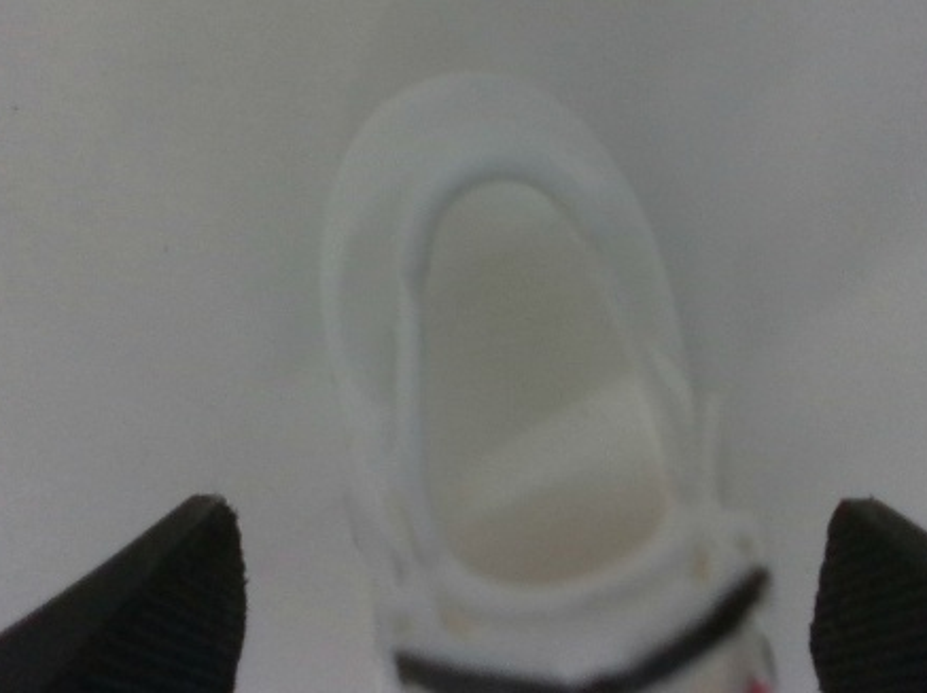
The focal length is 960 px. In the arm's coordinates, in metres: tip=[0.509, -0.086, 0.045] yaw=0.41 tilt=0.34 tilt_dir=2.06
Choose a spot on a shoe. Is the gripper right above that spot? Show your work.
Shoe: at (514, 357)
Where the gripper would land: (530, 504)
Gap right in the image ≈ -0.003 m
Gap up in the image ≈ 0.024 m
Image right, in the arm's axes = (cos(yaw), sin(yaw)) = (cos(0.41), sin(0.41)) = (0.917, 0.399)
Image up, in the arm's axes = (-sin(yaw), cos(yaw)) = (-0.399, 0.917)
Move = gap right * image right + gap up * image up = -0.003 * (0.917, 0.399) + 0.024 * (-0.399, 0.917) = (-0.012, 0.021) m
Goal = tip + move = (0.509, -0.086) + (-0.012, 0.021) = (0.497, -0.065) m
Length of the move = sqrt((-0.012)^2 + 0.021^2) = 0.024 m
Lined up (within 0.02 m)? 0.024 >= 0.02, so no
